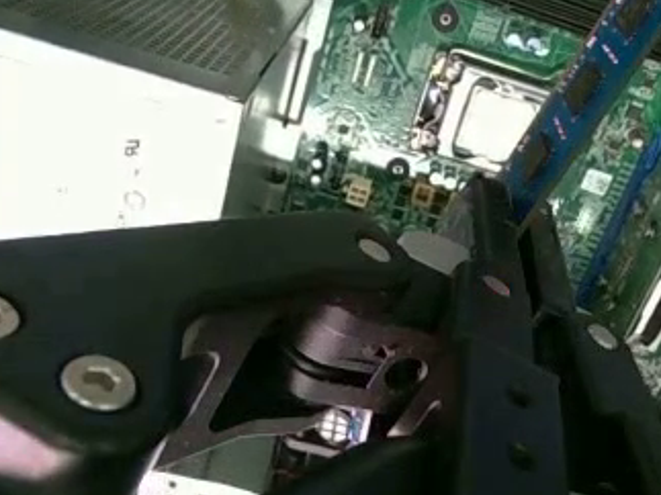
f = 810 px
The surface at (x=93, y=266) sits 3.5 in from the camera.
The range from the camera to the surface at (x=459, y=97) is 14.6 in.
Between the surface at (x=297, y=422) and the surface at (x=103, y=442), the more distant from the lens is the surface at (x=297, y=422).
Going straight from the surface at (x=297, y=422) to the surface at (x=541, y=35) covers 11.2 in.
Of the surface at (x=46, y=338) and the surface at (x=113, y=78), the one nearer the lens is the surface at (x=46, y=338).
